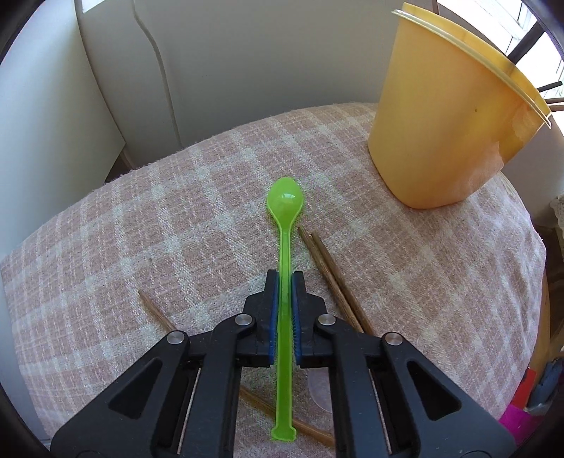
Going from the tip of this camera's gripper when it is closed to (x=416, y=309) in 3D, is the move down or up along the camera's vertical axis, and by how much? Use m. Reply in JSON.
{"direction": "down", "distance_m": 0.025}

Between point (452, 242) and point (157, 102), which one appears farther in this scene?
point (157, 102)

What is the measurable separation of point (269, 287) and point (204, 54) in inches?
11.92

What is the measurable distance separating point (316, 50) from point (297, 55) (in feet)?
0.084

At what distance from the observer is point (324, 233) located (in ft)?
0.468

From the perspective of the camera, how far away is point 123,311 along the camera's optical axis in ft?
0.344

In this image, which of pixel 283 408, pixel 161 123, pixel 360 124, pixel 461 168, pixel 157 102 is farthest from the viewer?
pixel 161 123

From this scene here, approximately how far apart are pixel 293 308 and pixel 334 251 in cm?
6.0

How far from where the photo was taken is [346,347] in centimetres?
6.3

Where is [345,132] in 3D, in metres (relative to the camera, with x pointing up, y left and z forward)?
(0.088, -0.062, 0.194)

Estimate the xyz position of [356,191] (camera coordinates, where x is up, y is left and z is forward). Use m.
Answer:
(0.025, -0.057, 0.161)

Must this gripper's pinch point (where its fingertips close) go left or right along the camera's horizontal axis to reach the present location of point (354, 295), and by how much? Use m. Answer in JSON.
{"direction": "right", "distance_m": 0.045}

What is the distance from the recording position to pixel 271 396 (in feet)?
0.307

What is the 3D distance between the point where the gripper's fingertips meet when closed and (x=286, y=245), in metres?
0.021

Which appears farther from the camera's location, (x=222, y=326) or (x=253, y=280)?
(x=253, y=280)

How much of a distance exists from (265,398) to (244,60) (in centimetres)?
34.9

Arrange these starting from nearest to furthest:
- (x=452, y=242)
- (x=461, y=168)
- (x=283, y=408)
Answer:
(x=283, y=408) → (x=461, y=168) → (x=452, y=242)

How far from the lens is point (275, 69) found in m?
0.244

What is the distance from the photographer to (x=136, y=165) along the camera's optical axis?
418mm

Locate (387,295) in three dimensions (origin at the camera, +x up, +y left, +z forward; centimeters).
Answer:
(-4.7, -6.9, 12.5)

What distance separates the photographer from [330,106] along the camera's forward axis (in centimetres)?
21.6

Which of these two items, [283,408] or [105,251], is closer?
[283,408]

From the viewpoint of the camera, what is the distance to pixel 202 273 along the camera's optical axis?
12.4cm

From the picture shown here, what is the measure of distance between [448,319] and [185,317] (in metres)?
0.183

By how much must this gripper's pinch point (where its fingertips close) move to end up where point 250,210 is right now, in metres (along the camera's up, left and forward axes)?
(0.043, 0.021, 0.016)

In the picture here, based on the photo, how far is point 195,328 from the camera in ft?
0.355

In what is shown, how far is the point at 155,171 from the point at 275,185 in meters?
0.103
